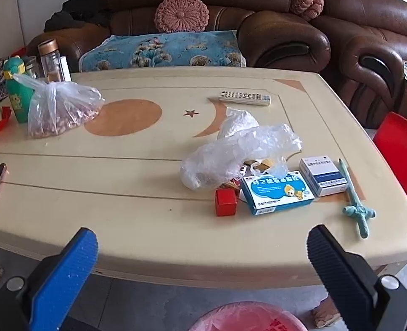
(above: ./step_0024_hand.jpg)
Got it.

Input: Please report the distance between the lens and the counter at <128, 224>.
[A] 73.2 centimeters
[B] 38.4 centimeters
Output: [B]
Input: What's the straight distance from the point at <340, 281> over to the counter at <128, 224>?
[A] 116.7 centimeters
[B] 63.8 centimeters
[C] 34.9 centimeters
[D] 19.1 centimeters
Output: [C]
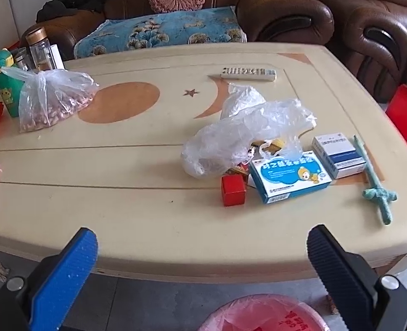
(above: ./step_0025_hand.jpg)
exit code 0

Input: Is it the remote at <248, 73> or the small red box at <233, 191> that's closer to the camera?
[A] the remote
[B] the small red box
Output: [B]
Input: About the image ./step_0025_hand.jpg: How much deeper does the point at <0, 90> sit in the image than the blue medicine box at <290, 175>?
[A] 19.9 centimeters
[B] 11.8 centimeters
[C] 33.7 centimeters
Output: [A]
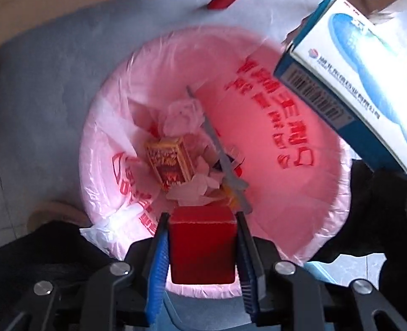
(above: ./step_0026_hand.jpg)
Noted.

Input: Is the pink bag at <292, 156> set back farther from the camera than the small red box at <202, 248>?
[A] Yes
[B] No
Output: [A]
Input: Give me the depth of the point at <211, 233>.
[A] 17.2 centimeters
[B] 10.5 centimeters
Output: [B]
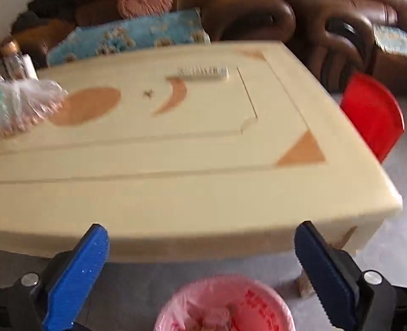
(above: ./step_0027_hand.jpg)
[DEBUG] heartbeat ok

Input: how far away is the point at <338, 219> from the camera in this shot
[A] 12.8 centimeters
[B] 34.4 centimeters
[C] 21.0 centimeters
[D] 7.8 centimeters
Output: [B]
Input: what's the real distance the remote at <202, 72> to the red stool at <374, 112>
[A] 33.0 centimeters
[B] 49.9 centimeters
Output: [B]
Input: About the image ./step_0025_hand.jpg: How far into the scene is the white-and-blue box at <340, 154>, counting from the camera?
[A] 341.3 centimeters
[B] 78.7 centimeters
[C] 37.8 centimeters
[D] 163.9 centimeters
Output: [C]
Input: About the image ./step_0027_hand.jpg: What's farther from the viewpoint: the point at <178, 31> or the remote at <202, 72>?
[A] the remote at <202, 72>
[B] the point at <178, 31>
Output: [B]
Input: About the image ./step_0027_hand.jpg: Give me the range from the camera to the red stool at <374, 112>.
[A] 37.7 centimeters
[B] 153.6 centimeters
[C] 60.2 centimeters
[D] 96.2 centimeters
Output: [C]
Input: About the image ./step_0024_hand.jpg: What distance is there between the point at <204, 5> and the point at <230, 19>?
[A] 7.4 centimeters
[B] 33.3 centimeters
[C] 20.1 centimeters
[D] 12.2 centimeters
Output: [C]
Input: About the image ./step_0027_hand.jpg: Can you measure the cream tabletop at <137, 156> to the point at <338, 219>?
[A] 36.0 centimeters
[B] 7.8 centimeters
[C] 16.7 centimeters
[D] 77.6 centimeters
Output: [A]
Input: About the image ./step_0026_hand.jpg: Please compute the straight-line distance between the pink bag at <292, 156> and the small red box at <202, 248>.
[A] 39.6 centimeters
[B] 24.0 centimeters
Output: [B]
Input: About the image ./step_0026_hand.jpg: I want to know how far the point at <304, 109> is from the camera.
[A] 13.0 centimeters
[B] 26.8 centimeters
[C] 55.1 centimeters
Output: [B]
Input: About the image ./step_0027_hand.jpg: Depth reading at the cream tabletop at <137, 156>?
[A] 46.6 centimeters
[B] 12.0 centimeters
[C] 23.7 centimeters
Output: [A]
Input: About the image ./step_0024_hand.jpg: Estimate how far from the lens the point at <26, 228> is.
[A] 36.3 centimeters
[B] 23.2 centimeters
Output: [A]
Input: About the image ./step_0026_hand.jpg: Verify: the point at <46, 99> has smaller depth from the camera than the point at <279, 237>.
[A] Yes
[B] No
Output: [B]
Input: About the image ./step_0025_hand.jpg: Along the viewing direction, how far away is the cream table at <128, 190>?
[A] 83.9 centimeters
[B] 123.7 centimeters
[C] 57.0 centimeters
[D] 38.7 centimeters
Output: [D]
